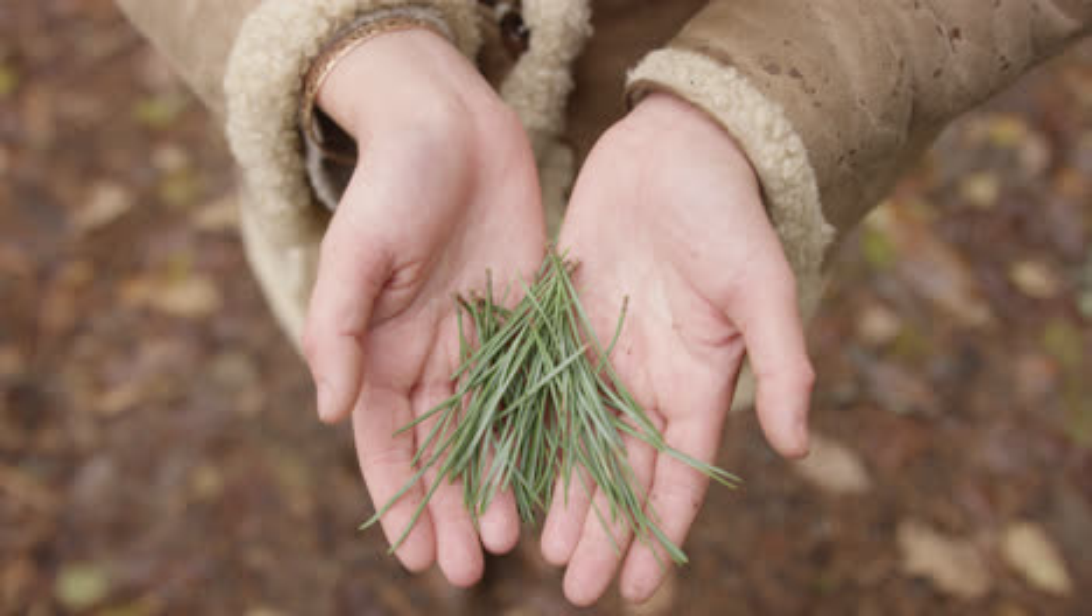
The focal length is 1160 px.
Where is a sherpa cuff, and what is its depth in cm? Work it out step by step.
Location: (759, 150)
Endpoints: (677, 50), (820, 292)
Size in pixels = sqrt((820 - 677)^2 + (292 - 50)^2) = 281 px
True size: about 9.5 cm
Depth = focal length * true size / size in pixels = 1160 * 9.5 / 281 = 39.2 cm
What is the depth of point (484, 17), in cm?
42.4
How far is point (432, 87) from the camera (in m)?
0.408
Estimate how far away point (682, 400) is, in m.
0.401
